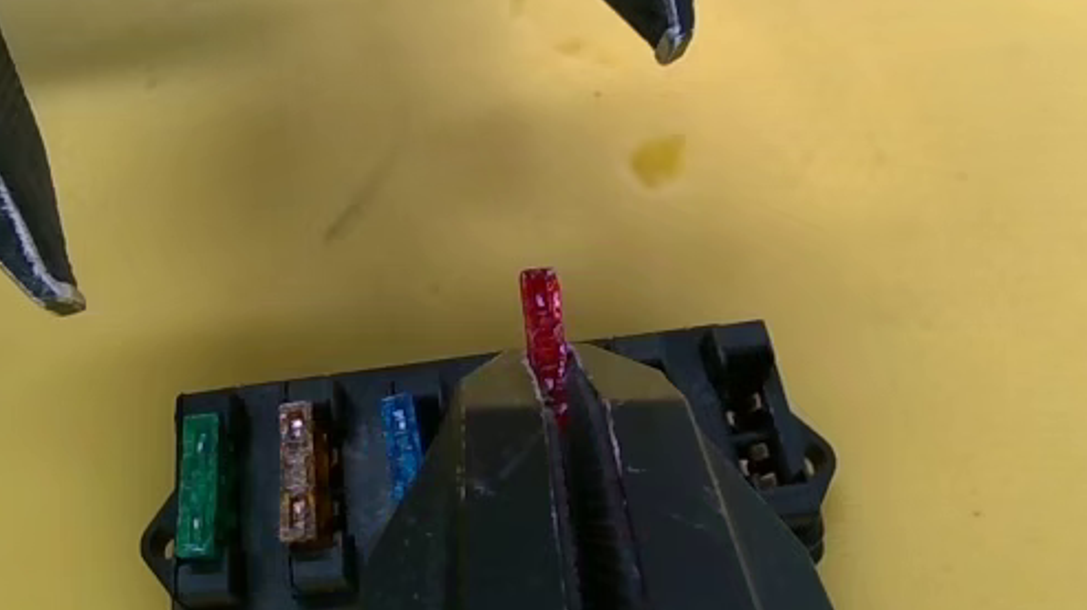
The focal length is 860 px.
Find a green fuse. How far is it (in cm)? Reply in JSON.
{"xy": [201, 443], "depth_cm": 12.0}
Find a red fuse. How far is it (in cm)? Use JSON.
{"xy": [541, 287], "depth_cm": 11.5}
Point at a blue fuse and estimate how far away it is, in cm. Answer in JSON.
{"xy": [397, 408], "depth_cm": 12.0}
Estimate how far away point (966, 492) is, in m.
0.142
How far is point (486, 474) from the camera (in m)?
0.069
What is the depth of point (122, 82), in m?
0.196
